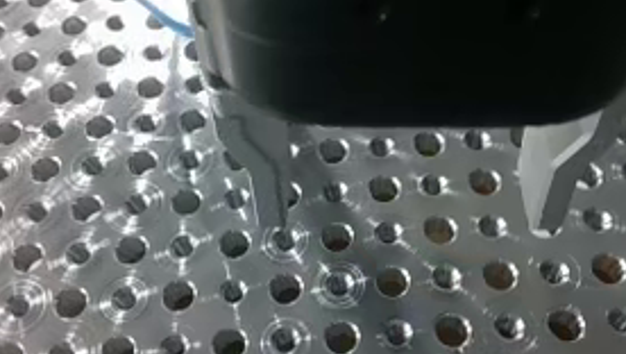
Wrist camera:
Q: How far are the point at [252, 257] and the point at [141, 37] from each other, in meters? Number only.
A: 0.092
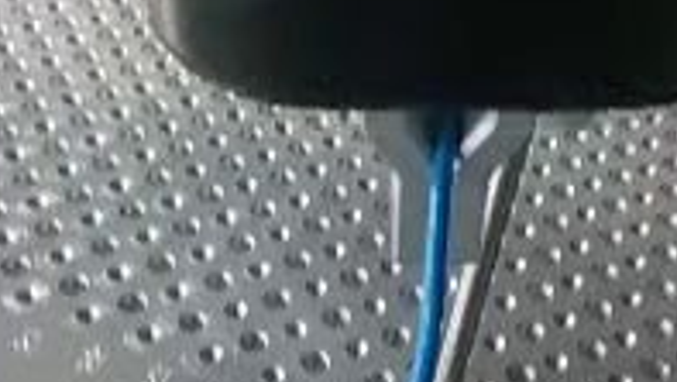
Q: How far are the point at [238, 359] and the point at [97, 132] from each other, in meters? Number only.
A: 0.123
